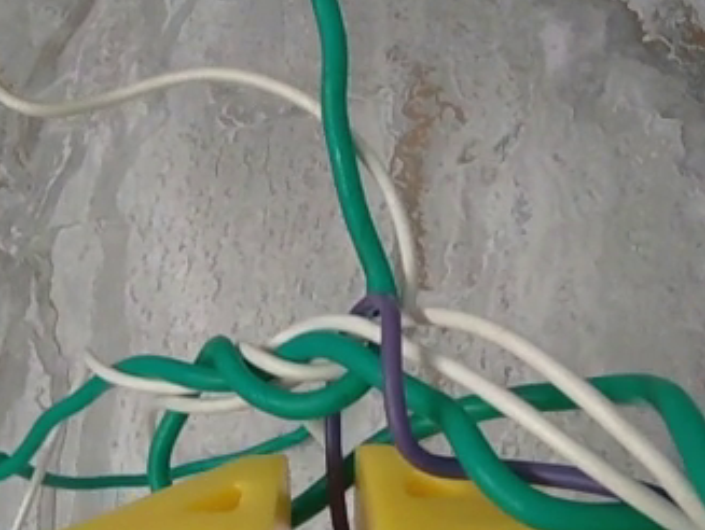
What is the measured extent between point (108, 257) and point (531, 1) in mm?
150

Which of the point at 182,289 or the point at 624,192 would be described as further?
the point at 182,289

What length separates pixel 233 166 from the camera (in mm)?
256

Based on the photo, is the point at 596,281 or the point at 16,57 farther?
the point at 16,57

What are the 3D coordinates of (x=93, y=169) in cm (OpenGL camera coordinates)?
(-9.0, 3.3, -28.8)

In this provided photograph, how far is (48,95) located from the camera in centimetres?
32.3

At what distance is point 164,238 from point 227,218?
2.3 centimetres

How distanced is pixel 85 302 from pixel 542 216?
5.57 inches

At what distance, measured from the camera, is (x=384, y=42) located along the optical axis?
252 mm

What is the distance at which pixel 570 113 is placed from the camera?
212 millimetres

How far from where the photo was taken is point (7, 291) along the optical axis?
0.278 m

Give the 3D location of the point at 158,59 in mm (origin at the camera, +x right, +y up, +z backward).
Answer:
(-71, 76, -300)

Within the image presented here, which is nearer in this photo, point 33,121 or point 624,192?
point 624,192

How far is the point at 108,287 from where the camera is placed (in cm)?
25.8

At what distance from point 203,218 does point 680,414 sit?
0.188 metres

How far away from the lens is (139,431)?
0.746 ft

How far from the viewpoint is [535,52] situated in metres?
0.225

